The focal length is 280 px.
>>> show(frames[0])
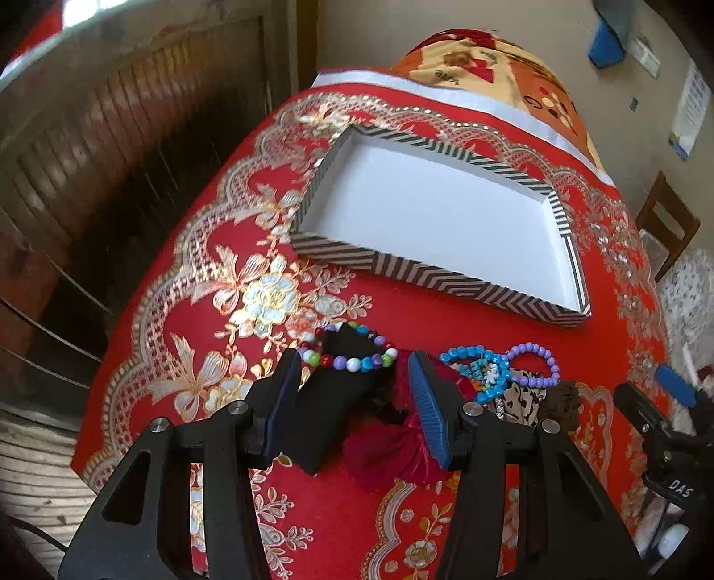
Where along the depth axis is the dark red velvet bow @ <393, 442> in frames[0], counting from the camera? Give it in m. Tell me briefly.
It's roughly 0.171m from the lens.
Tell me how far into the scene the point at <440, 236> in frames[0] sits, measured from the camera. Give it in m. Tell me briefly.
Looks like 0.289m.
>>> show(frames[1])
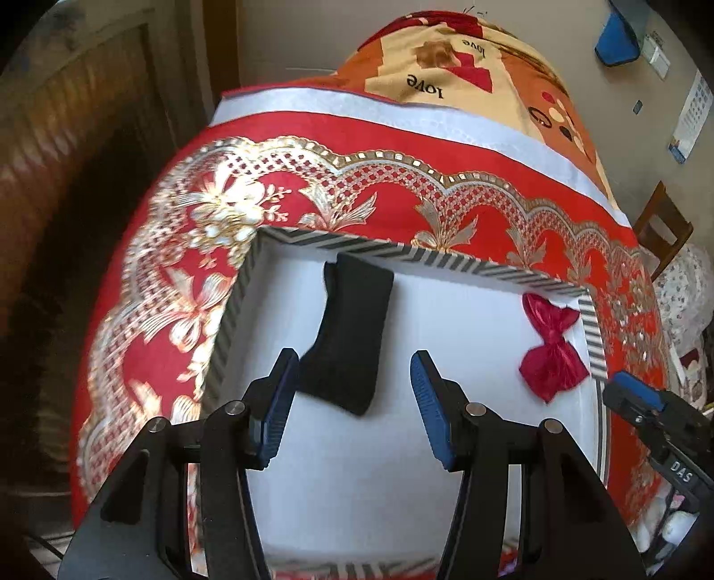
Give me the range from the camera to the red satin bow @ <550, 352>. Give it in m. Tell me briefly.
0.190m.
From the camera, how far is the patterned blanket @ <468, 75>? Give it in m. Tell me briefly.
It's about 0.272m away.
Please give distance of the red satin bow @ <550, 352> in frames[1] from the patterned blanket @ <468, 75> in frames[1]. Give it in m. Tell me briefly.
~0.366m
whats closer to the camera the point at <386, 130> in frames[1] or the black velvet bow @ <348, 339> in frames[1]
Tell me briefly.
Should be the black velvet bow @ <348, 339> in frames[1].
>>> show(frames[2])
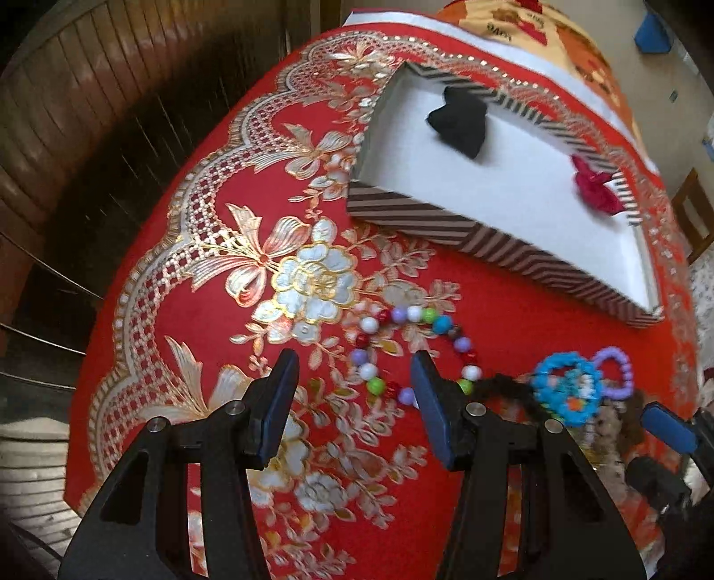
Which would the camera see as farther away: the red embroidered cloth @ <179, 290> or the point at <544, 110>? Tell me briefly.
The point at <544, 110> is the more distant one.
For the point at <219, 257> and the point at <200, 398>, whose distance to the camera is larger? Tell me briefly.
The point at <219, 257> is more distant.
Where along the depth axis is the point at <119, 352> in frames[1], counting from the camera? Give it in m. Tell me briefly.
Roughly 0.161m from the viewpoint.
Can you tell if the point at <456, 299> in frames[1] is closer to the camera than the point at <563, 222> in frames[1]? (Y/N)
Y
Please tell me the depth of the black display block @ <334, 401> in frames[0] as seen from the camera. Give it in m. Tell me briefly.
Close to 0.178m.
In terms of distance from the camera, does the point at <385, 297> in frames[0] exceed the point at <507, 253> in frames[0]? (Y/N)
N
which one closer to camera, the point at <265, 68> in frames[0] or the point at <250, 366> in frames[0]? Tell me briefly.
Should be the point at <250, 366> in frames[0].
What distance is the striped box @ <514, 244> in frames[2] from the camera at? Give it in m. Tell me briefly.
0.145m or so.
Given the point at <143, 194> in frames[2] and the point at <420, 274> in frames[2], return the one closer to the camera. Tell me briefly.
Going with the point at <420, 274> in frames[2].
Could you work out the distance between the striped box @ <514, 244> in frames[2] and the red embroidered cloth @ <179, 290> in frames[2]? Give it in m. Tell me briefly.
It comes to 0.214m.
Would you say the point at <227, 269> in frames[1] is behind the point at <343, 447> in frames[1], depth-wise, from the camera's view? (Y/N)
Y
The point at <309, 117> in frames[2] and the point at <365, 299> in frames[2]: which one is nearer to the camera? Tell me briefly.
the point at <365, 299> in frames[2]
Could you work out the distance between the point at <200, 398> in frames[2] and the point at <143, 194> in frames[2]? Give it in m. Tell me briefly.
Roughly 0.300m in a straight line.
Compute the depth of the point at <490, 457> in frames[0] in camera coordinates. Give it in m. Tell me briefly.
Its depth is about 0.055m.
